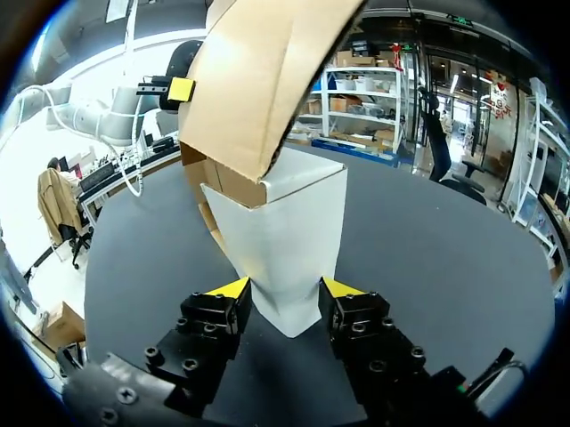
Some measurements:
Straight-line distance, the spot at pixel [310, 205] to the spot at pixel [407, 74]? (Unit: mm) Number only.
2723
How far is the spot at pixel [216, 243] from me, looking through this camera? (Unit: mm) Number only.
241
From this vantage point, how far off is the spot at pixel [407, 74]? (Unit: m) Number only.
1.493
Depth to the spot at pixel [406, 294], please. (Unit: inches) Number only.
5.9
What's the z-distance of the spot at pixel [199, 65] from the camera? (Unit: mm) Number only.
120
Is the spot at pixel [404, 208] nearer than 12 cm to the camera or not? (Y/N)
N
